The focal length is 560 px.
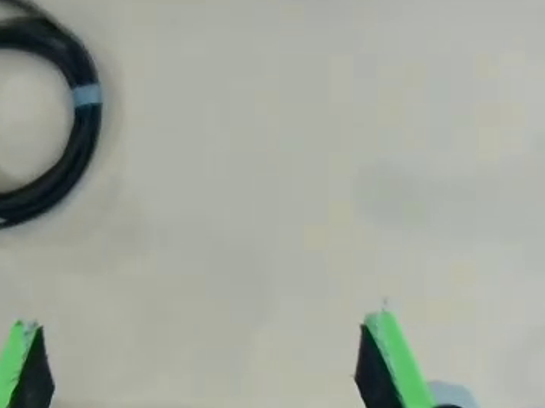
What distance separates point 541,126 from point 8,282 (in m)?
0.368

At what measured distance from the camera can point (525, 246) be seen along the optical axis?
359mm

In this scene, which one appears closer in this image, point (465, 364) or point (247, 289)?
point (247, 289)

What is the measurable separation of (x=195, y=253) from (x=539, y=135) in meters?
0.245

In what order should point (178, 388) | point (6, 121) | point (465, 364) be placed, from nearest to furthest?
1. point (6, 121)
2. point (178, 388)
3. point (465, 364)

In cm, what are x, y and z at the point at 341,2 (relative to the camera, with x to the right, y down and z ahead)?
(4.5, -12.5, 33.1)

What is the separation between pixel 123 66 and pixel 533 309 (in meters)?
0.321

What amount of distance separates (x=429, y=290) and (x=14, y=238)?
0.266m

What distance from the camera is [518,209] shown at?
35.6cm

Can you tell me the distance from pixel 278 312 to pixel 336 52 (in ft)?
0.537

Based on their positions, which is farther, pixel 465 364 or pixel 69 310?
pixel 465 364

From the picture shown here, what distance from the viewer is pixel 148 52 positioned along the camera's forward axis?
1.049ft

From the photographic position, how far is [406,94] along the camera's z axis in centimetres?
34.0

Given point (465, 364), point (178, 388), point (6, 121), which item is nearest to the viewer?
point (6, 121)

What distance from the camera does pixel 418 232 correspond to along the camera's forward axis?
348 millimetres

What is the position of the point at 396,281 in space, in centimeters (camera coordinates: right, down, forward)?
(8.0, 4.9, 34.9)

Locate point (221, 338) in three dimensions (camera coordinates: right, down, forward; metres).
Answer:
(-0.030, 0.084, 0.338)

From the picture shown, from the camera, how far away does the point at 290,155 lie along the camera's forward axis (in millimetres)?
334

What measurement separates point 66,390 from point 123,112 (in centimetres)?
18.2

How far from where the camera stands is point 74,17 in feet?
1.026

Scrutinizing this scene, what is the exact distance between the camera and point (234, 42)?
12.81 inches

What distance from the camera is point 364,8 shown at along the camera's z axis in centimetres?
33.3

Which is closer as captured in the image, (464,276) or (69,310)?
(69,310)
